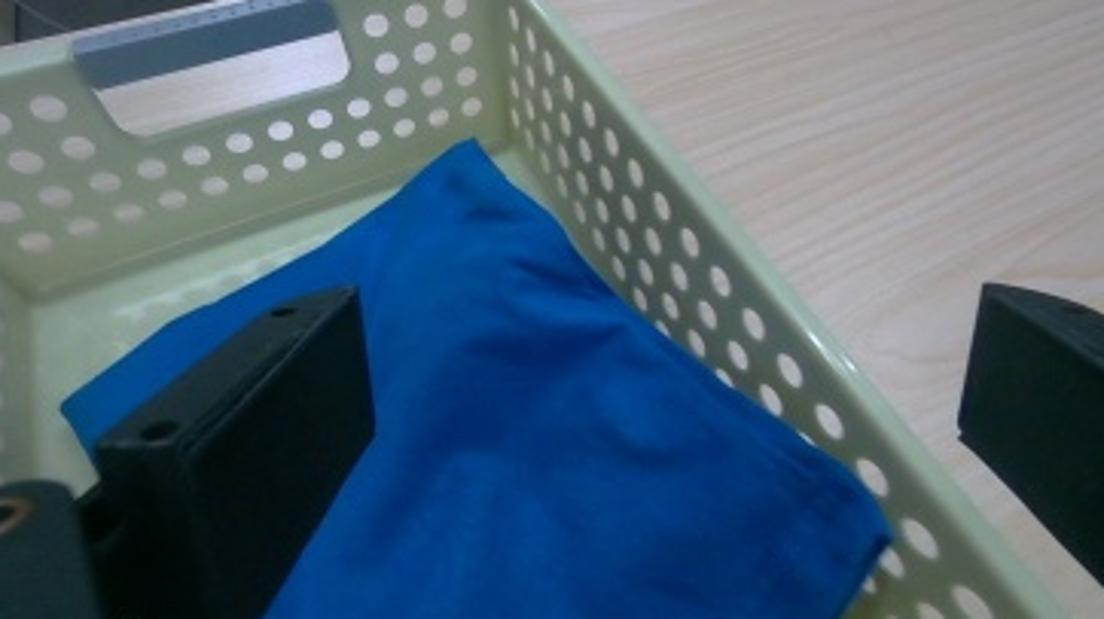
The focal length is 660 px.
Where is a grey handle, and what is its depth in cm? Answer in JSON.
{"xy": [211, 32], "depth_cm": 21.5}
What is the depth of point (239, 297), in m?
0.23
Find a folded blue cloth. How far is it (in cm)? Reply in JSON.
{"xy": [562, 431], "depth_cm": 18.9}
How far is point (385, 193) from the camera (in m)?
0.28
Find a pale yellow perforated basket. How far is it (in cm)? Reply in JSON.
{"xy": [699, 275], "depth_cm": 18.5}
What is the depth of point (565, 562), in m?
0.18
